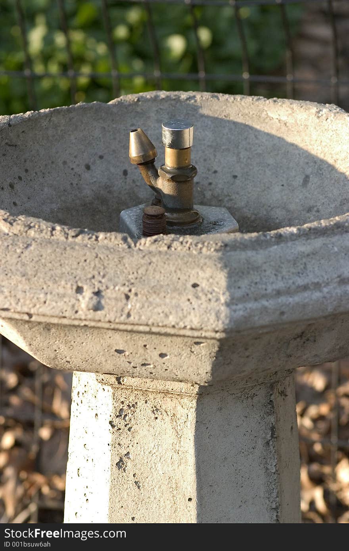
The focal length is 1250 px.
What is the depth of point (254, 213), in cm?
134.7
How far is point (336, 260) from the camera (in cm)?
107.5
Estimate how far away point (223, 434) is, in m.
1.223
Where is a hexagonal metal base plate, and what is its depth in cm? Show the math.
Position in the image: (202, 228)
Edges: (120, 222), (237, 222)
Size in pixels = 237 - 120 = 117 px
Physical size: about 11.9 cm
Depth = focal length * physical size / size in pixels = 1250 * 11.9 / 117 = 127.1 cm
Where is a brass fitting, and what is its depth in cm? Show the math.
Position in the image: (169, 172)
Edges: (162, 123), (183, 224)
Size in pixels = sqrt((183 - 162)^2 + (224 - 123)^2) = 103 px
Physical size: about 10.3 cm
Depth = focal length * physical size / size in pixels = 1250 * 10.3 / 103 = 125.0 cm
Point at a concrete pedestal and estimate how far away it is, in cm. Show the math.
Position in the image: (182, 452)
Edges: (69, 449), (298, 456)
Size in pixels = sqrt((298 - 69)^2 + (456 - 449)^2) = 229 px
Physical size: about 22.6 cm
Depth = focal length * physical size / size in pixels = 1250 * 22.6 / 229 = 123.4 cm
